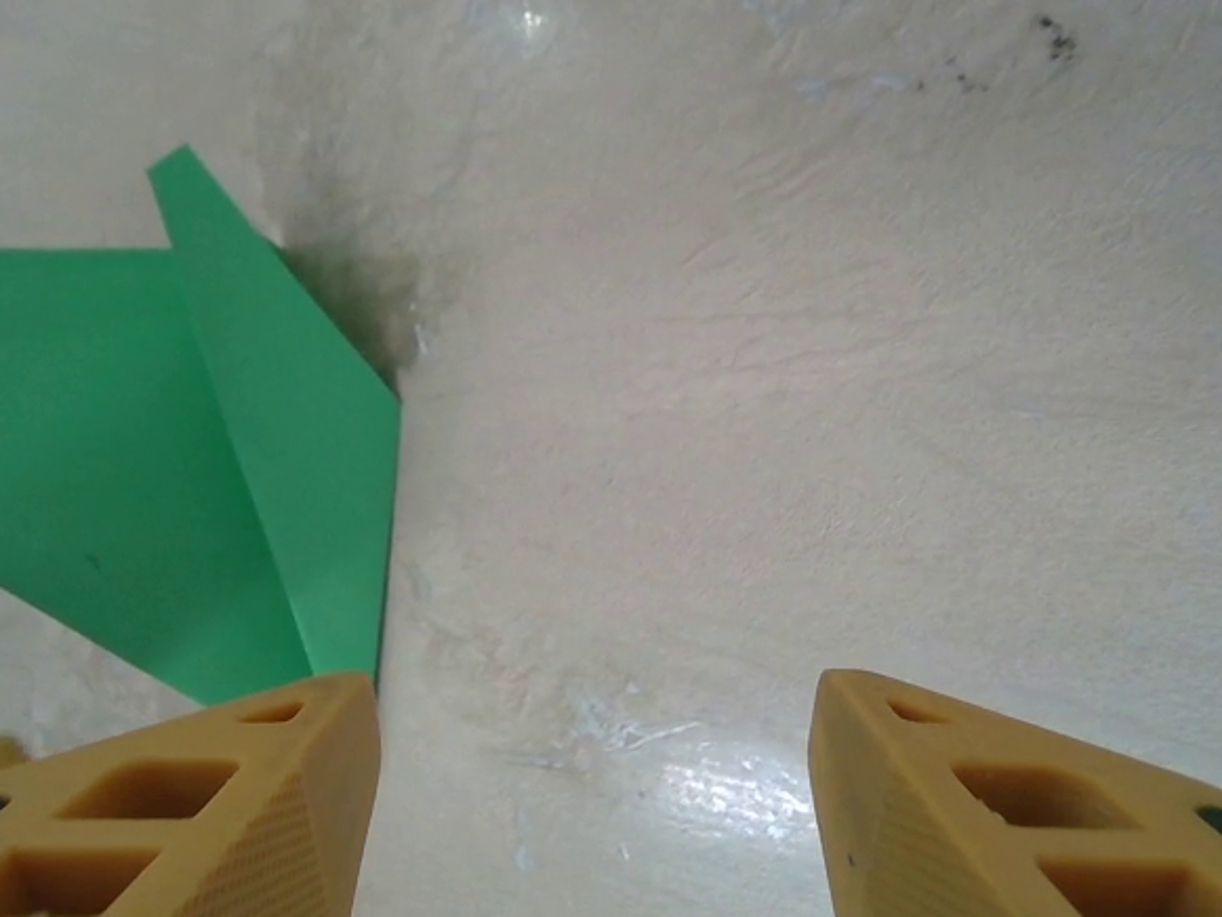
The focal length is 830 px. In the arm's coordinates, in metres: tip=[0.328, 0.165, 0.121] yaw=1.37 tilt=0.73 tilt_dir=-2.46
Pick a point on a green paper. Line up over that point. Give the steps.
Green paper: at (186, 442)
Where the gripper would land: (878, 551)
Gap right in the picture ~ -0.209 m
Gap up in the picture ~ 0.019 m
Picture right, in the arm's axes = (cos(yaw), sin(yaw)) = (cos(1.37), sin(1.37)) = (0.199, 0.980)
Picture up, in the arm's axes = (-sin(yaw), cos(yaw)) = (-0.980, 0.199)
Move = gap right * picture right + gap up * picture up = -0.209 * (0.199, 0.980) + 0.019 * (-0.980, 0.199) = (-0.060, -0.201) m
Target = tip + move = (0.328, 0.165) + (-0.060, -0.201) = (0.268, -0.036) m
Distance to move = sqrt((-0.060)**2 + (-0.201)**2) = 0.210 m
Already lined up (within 0.02 m)? 0.210 >= 0.02, so no
